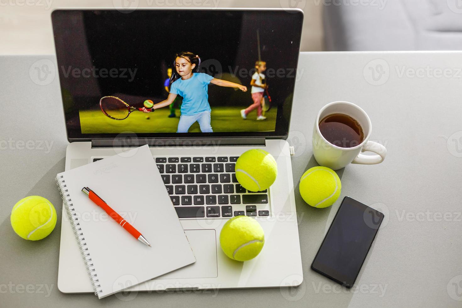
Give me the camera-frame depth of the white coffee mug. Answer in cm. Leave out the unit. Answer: 92.3
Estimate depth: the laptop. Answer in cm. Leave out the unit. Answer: 98.1
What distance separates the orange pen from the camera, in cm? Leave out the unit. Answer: 90.5
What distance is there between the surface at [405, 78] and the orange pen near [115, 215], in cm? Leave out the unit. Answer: 57.3
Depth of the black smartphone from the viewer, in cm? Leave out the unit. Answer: 92.4
